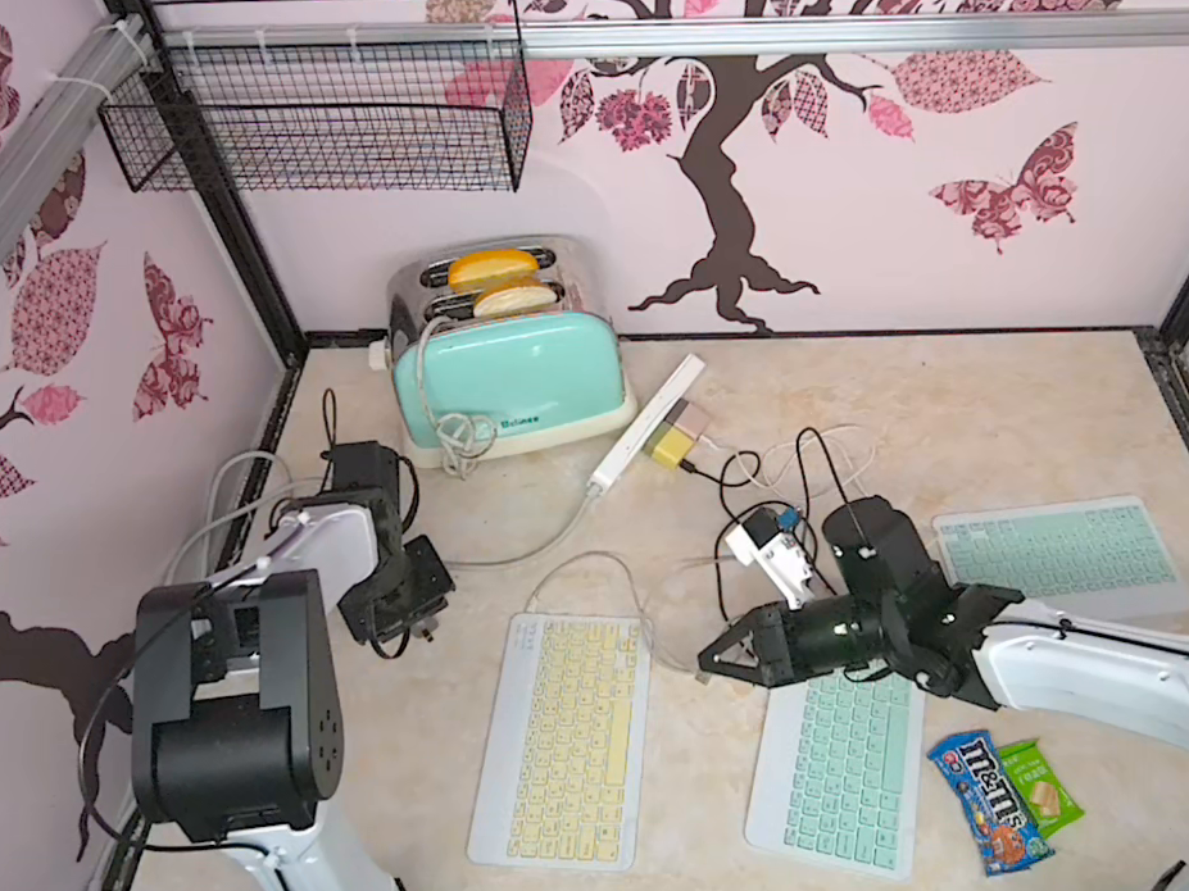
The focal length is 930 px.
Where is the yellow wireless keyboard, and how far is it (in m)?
(561, 777), 0.870 m
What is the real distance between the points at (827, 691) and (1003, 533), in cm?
28.1
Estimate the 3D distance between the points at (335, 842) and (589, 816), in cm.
30.9
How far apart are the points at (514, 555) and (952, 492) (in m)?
0.51
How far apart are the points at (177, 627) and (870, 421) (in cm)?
81.4
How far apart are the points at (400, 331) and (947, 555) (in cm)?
64.8
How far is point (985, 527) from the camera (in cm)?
104.3
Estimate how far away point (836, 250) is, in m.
1.19
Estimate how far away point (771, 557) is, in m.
0.79
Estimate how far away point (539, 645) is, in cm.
95.3
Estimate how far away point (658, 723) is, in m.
0.89
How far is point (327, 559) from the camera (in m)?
0.63
